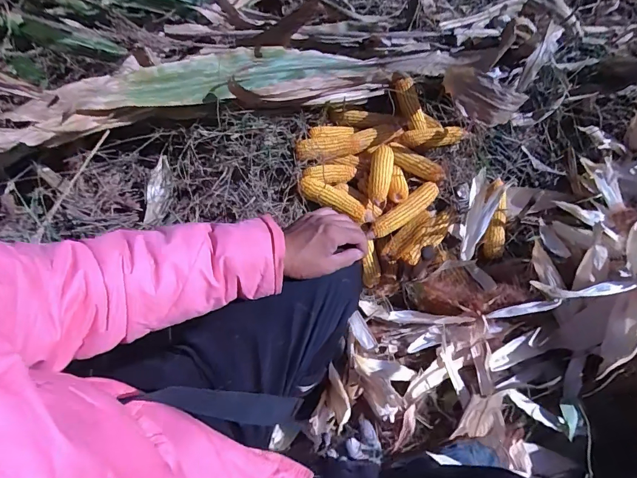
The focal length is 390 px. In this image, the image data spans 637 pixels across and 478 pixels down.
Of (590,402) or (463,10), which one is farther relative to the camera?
(463,10)

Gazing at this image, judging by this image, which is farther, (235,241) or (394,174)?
(394,174)

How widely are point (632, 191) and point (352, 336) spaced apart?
0.869 metres

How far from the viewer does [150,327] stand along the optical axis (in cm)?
40.2

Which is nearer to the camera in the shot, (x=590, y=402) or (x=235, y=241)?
(x=235, y=241)

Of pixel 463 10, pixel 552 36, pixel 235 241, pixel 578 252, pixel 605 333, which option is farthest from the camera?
pixel 463 10

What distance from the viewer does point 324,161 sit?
3.161 ft

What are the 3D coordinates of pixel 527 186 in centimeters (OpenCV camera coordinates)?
(58.1, -14.7, 105.1)

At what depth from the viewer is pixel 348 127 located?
3.449ft

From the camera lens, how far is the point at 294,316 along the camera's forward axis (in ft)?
1.521

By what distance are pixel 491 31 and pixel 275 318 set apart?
1181 millimetres

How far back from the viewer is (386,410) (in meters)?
0.715

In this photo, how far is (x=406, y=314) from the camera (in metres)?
0.852

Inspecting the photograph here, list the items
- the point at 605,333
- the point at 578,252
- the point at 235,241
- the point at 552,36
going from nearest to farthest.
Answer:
the point at 235,241
the point at 605,333
the point at 578,252
the point at 552,36

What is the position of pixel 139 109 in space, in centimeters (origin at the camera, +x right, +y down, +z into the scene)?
(-38.7, -28.1, 85.1)

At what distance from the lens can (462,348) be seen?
2.711 feet

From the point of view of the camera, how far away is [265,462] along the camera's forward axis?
1.233 feet

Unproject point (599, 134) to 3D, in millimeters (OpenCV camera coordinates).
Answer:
(775, -288, 1026)

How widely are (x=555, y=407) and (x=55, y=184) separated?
3.903 feet

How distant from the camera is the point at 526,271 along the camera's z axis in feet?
2.720

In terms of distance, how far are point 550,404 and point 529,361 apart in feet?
0.277

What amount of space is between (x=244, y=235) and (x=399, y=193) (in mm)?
584

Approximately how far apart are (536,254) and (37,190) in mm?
1076
